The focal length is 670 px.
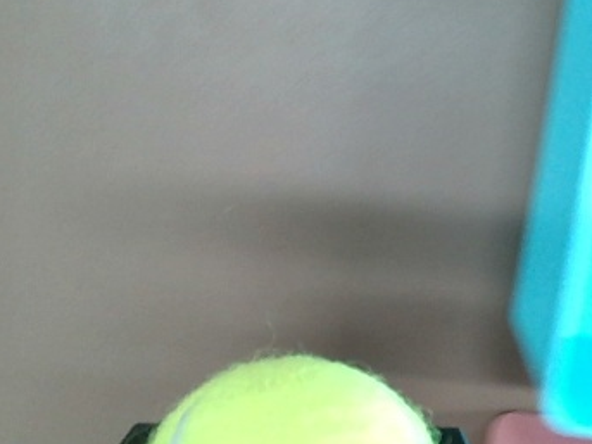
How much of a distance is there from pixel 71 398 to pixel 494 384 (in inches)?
9.43

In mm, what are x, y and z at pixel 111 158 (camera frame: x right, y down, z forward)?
(-97, -34, 362)

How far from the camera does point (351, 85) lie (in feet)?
1.130

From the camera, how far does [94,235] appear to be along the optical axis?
37.1cm

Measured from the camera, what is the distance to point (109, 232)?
370 millimetres

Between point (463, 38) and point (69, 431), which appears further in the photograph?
point (69, 431)

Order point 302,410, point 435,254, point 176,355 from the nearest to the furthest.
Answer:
point 302,410 → point 435,254 → point 176,355

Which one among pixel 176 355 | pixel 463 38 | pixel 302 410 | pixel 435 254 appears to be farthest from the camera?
pixel 176 355

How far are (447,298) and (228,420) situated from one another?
24.4cm

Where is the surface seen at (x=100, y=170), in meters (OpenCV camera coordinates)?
(-0.103, -0.028, 0.364)

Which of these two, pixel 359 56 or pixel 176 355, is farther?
pixel 176 355

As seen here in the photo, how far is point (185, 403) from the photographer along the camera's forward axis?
0.149m

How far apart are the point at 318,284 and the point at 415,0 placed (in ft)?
0.514

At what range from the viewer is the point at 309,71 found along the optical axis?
345 millimetres

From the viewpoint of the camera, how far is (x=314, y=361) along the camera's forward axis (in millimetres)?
152

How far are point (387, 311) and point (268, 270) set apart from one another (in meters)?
0.069

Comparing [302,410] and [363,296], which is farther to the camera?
[363,296]

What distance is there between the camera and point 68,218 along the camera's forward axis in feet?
1.214

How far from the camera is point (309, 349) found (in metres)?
0.373

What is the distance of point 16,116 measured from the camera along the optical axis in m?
0.362

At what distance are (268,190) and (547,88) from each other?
0.510 feet

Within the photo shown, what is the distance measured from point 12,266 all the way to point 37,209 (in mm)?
36

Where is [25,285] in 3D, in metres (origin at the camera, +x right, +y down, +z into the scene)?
(-0.149, 0.035, 0.380)
